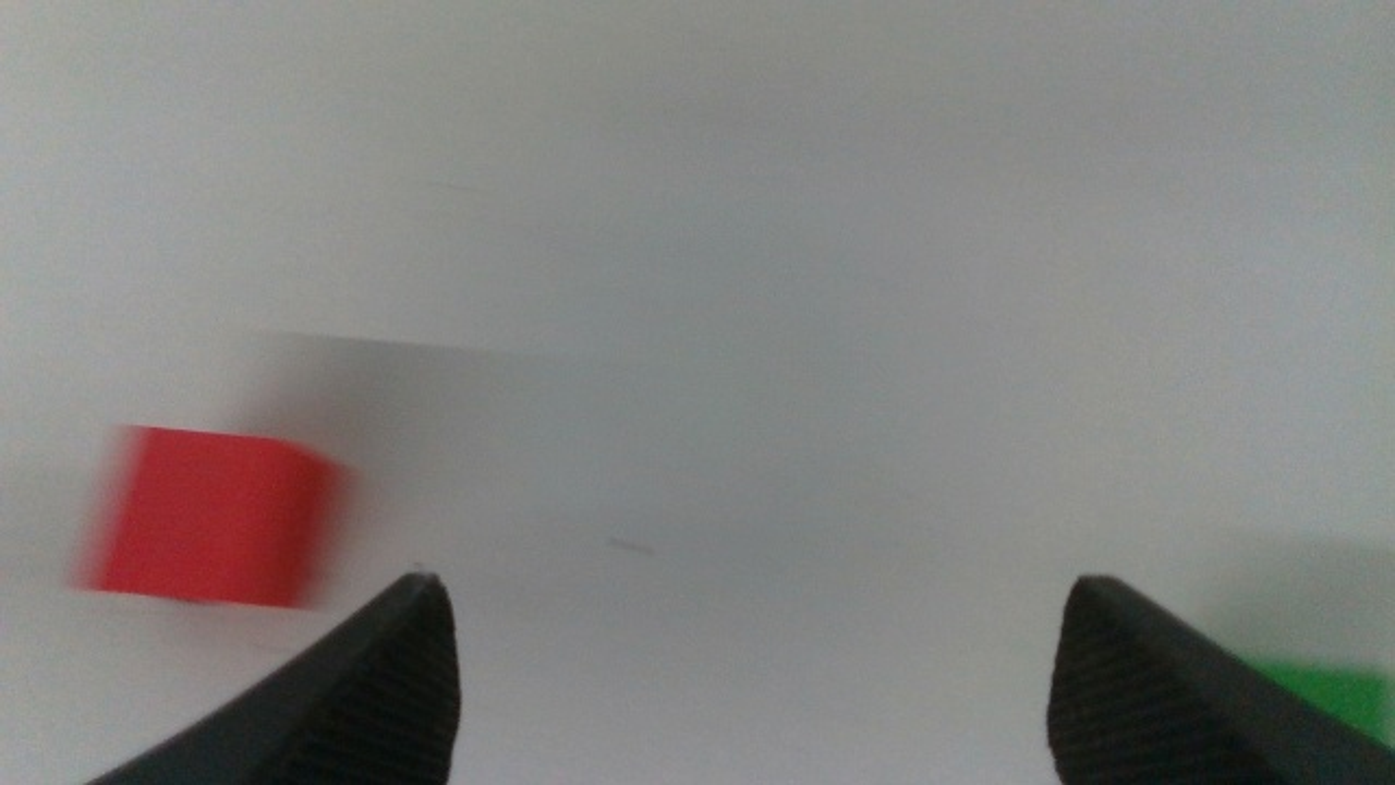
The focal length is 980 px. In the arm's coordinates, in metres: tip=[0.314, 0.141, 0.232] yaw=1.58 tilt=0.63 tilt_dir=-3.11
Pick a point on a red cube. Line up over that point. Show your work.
Red cube: at (210, 533)
Going straight down, the gripper lands at: (727, 668)
Gap right in the picture ≈ -0.149 m
Gap up in the picture ≈ 0.036 m
Picture right, in the arm's axes = (cos(yaw), sin(yaw)) = (cos(1.58), sin(1.58)) = (-0.009, 1.000)
Picture up, in the arm's axes = (-sin(yaw), cos(yaw)) = (-1.000, -0.009)
Move = gap right × picture right + gap up × picture up = -0.149 × (-0.009, 1.000) + 0.036 × (-1.000, -0.009) = (-0.035, -0.149) m
Goal = tip + move = (0.314, 0.141) + (-0.035, -0.149) = (0.279, -0.008) m
Length of the move = √((-0.035)² + (-0.149)²) = 0.153 m
Lined up to begin with (within 0.02 m)? 0.153 ≥ 0.02, so no
